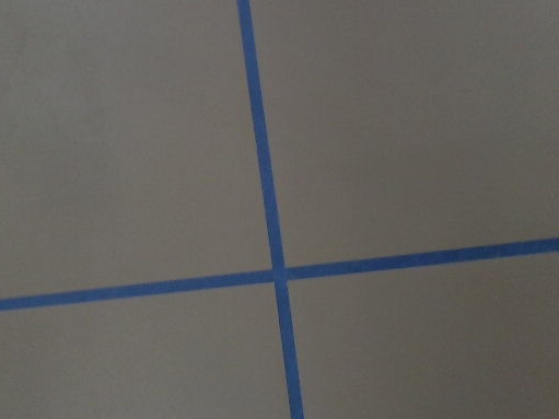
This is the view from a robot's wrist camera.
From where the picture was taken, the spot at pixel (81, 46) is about forty centimetres away.
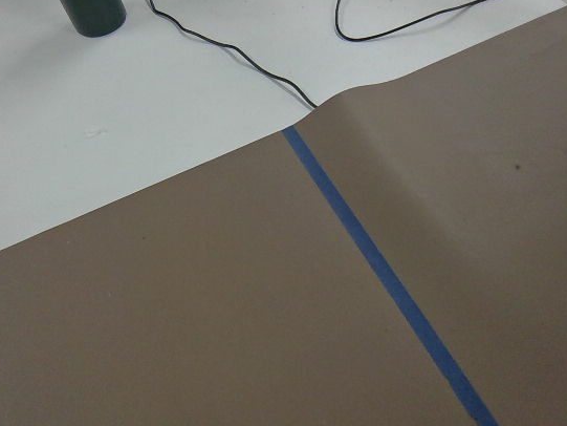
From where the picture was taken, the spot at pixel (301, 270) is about thirty-one centimetres away.
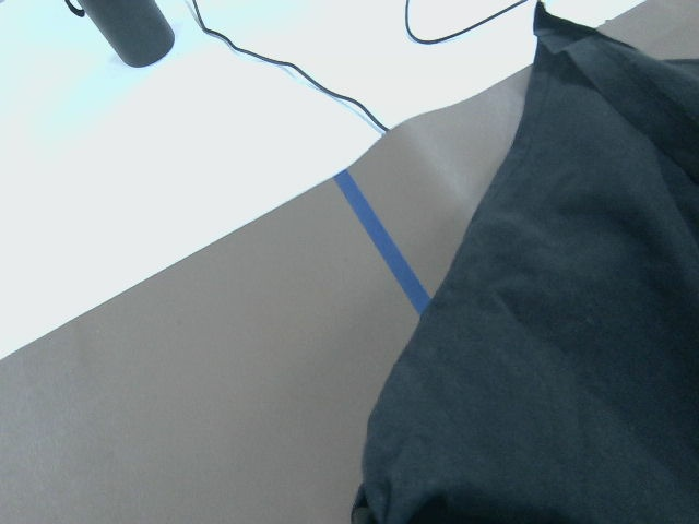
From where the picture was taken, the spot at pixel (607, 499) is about twenty-one centimetres away.
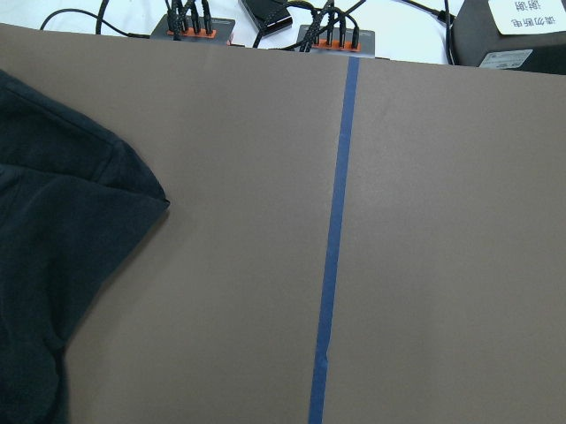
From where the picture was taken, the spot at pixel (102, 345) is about thirty-one centimetres away.
